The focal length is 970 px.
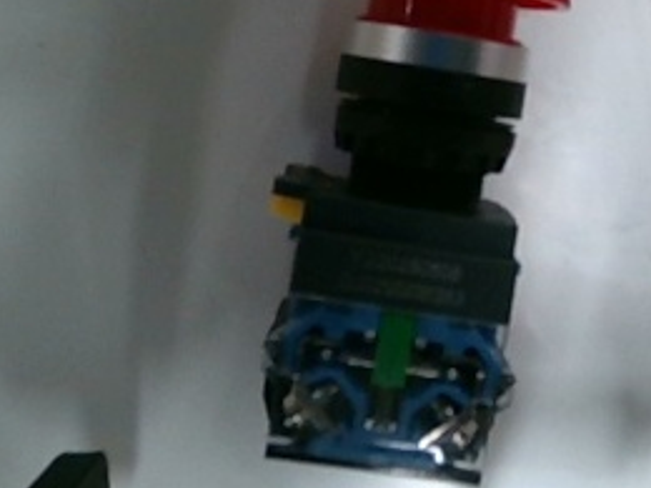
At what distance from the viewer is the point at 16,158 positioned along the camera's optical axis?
0.172 metres

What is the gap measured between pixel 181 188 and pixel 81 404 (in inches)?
1.58

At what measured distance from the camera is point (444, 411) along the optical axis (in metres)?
0.148

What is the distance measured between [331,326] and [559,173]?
5.1 cm

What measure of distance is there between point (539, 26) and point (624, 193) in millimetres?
33

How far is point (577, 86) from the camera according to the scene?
6.53 inches

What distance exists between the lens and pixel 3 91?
0.171m

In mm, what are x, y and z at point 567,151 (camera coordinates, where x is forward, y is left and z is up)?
(167, -43, 16)

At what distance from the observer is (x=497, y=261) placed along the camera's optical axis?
14.3 centimetres

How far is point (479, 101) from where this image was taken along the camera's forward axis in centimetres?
14.1

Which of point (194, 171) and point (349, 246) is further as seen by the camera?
point (194, 171)

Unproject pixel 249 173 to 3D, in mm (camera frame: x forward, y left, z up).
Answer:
(171, 13, 12)

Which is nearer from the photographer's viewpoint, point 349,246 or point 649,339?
point 349,246

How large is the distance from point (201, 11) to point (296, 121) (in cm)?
2.5

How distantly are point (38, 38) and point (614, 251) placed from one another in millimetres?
106

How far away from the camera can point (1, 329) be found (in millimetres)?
175

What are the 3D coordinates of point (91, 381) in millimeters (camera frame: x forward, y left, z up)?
(176, 39, -23)

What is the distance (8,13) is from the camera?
170 millimetres

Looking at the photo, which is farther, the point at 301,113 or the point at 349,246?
the point at 301,113

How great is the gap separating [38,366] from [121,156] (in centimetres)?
3.8

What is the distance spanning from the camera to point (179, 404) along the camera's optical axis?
0.175m
